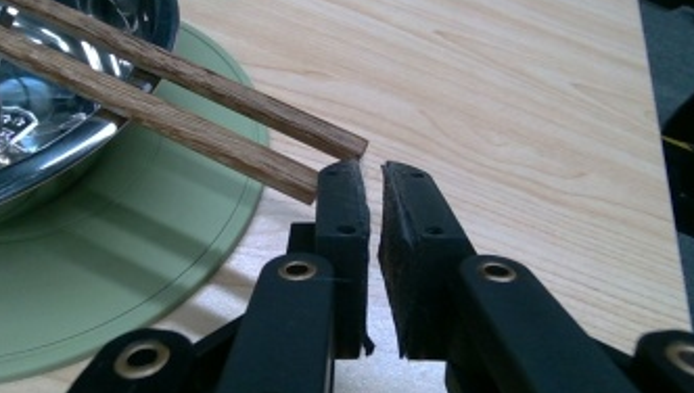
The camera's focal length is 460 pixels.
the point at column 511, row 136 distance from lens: 8 in.
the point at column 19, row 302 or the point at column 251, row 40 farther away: The point at column 251, row 40.
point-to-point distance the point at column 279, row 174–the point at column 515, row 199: 5 in.
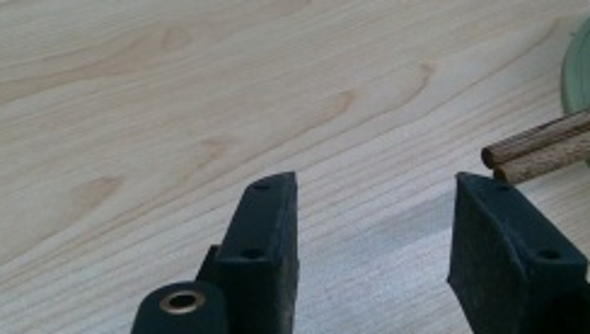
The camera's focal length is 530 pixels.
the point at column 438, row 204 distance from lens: 6 in.
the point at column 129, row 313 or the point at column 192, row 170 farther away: The point at column 192, row 170.
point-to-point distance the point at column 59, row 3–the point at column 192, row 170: 4 in.
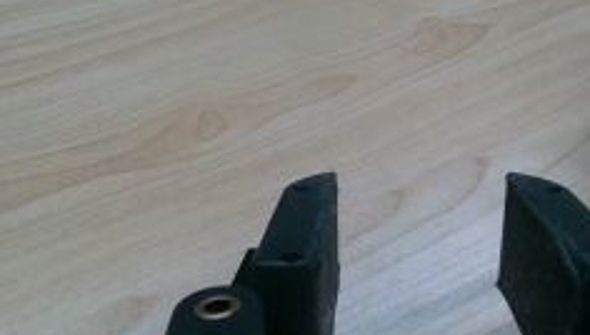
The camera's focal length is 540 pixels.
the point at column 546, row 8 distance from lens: 9 in.
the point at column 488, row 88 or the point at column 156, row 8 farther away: The point at column 156, row 8.
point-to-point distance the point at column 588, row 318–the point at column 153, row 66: 7 in.
